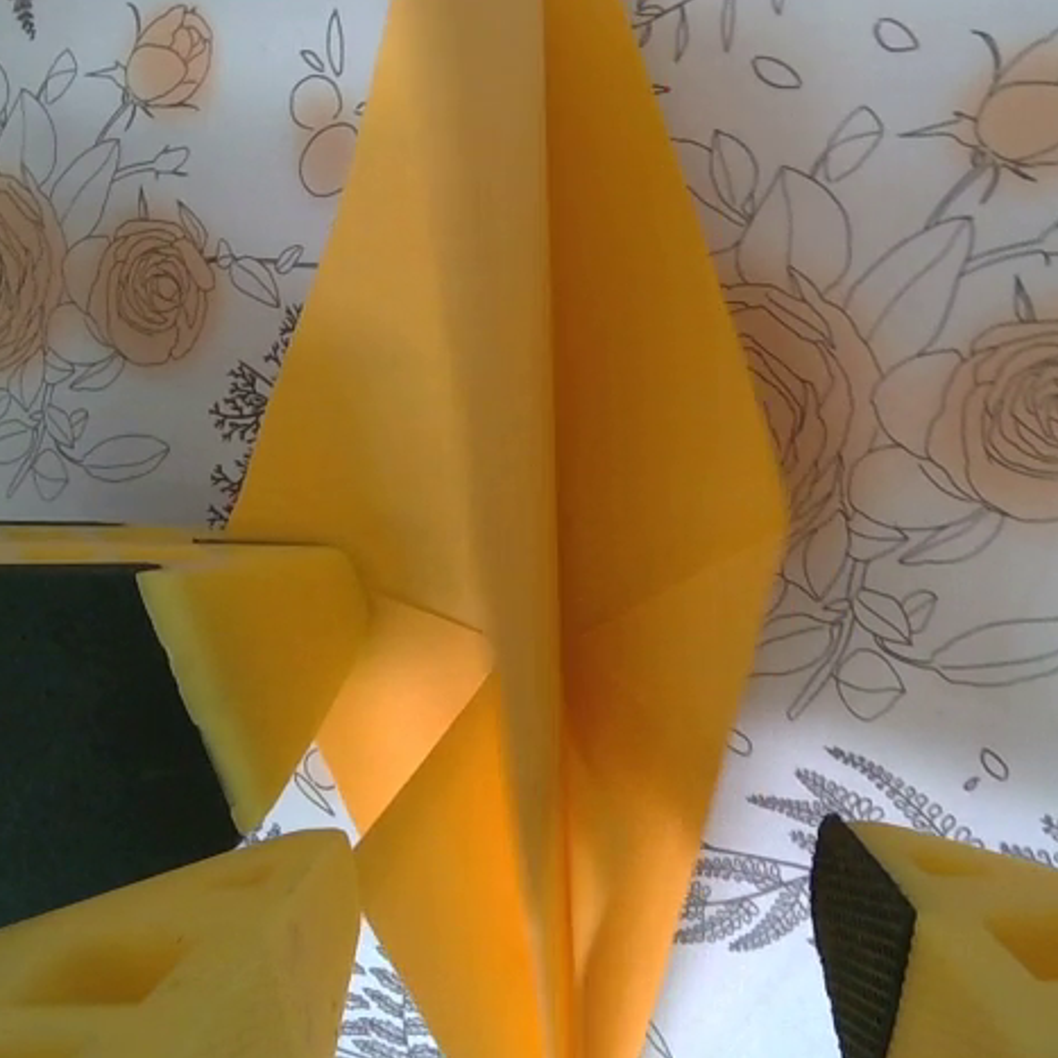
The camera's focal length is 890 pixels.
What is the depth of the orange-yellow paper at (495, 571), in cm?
13.4
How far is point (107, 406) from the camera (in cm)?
16.3
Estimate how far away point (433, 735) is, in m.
0.138
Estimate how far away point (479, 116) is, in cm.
13.0
